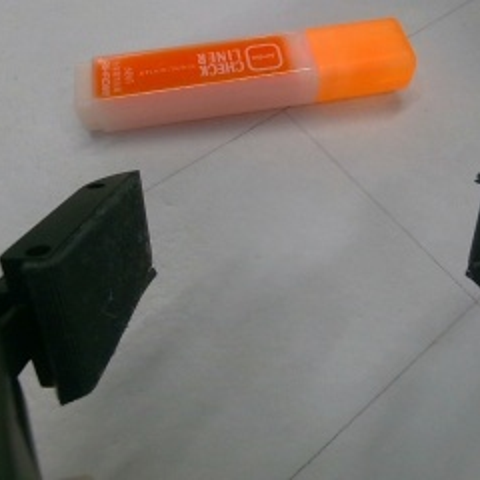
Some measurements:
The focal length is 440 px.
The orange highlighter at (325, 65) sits 146 millimetres from the camera.
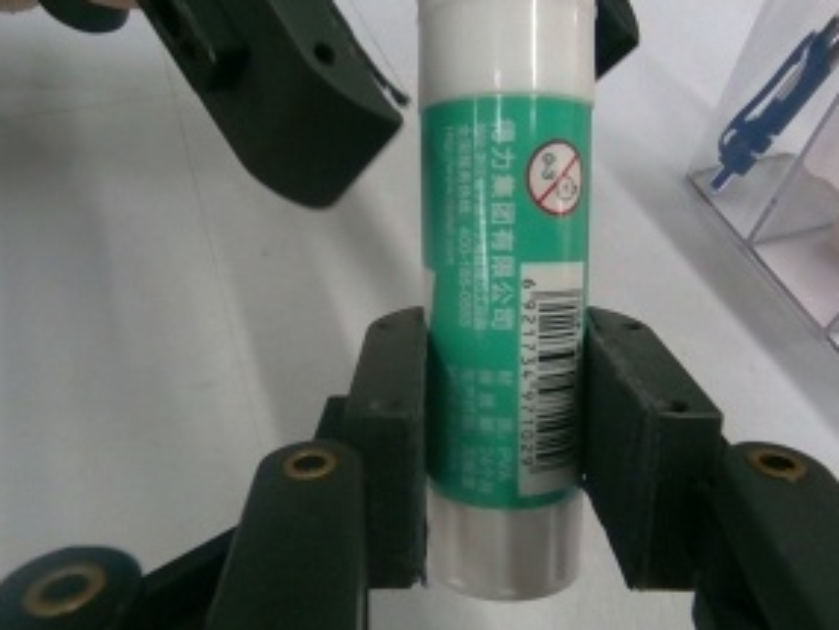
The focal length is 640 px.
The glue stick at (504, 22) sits 79 millimetres from the camera.
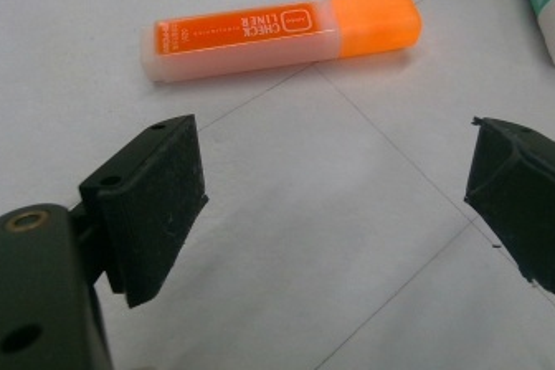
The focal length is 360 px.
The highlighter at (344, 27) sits 146 millimetres from the camera.
